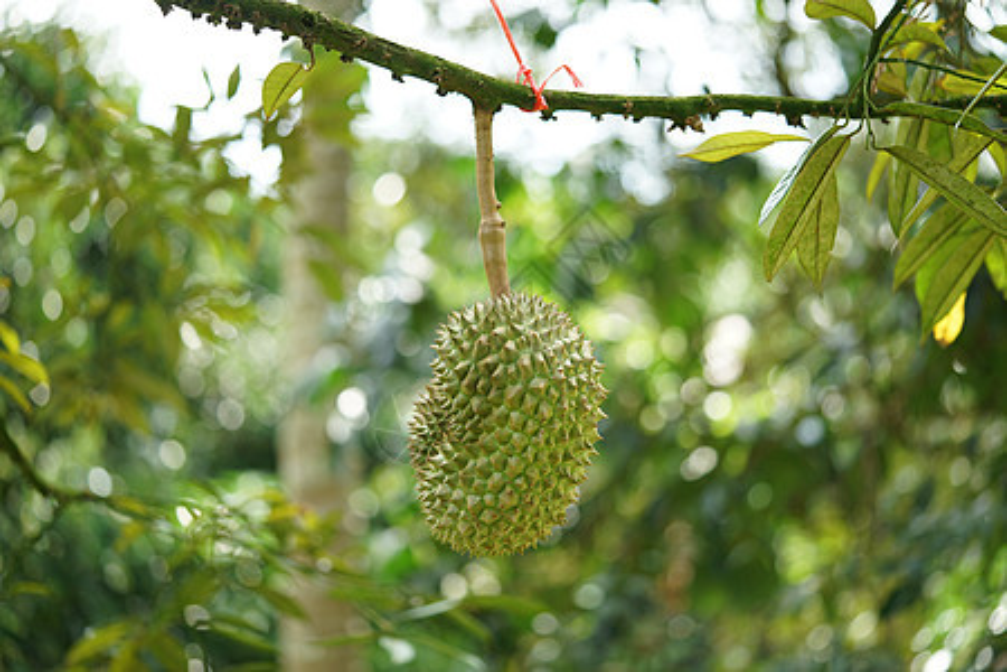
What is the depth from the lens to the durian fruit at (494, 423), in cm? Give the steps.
Edge pixels: (509, 293), (509, 555)
True size across the line of sight ~ 18.4 cm
Size in the image = 555 - 293 = 262 px
Focal length ~ 2340 px
Depth = focal length * true size / size in the image = 2340 * 18.4 / 262 = 164.3 cm
